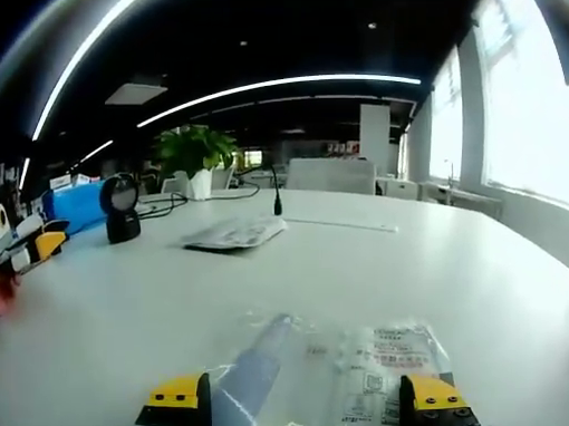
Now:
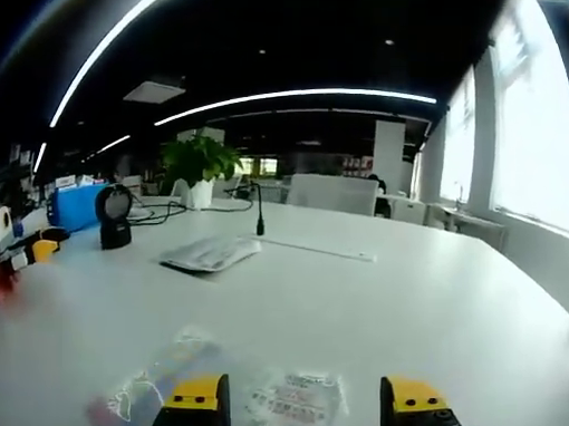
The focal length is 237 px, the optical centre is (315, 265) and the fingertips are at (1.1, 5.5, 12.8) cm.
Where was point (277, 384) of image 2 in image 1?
[372, 339]
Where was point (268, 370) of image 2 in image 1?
[358, 328]
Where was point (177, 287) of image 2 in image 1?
[210, 268]
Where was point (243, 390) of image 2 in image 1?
[342, 349]
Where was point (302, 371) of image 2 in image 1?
[390, 325]
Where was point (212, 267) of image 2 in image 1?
[246, 243]
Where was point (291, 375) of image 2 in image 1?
[381, 329]
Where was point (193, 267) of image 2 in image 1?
[225, 245]
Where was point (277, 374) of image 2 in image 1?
[366, 330]
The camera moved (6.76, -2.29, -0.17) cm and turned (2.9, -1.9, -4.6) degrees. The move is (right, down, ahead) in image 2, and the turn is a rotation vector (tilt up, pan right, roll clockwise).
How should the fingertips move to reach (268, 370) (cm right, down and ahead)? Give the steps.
Same point in image 1: (358, 328)
Lens distortion: small
Corrected for the turn = (358, 328) rotated by (-2.9, 1.9, 4.6) degrees = (361, 345)
Parallax in x = 361 - 268 = 93 px
Pixels from centre = 361 - 315 = 46 px
Depth = (focal length * move right - pixels from centre * move ahead) / parallax = (237 * 6.76 - 46 * (-0.17)) / 93 = (1602.12 - (-7.82)) / 93 = 1609.94 / 93 = 17.3 cm
Right of the camera: about -3.8 cm
Down from the camera: about 8.4 cm
From the fingertips = (right, down, depth) - fingertips = (-3.8, 8.4, 17.3) - (1.1, 5.5, 12.8) = (-4.9, 2.9, 4.5) cm
Is that point where the fingertips would close? no
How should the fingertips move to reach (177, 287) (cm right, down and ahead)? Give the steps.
Same point in image 1: (210, 268)
Lens distortion: too large to triangulate
Depth: about 27.0 cm
Right of the camera: about -17.9 cm
Down from the camera: about 2.9 cm
From the fingertips = (right, down, depth) - fingertips = (-17.9, 2.9, 27.0) - (1.1, 5.5, 12.8) = (-19.0, -2.6, 14.2) cm
Is that point where the fingertips would close? no
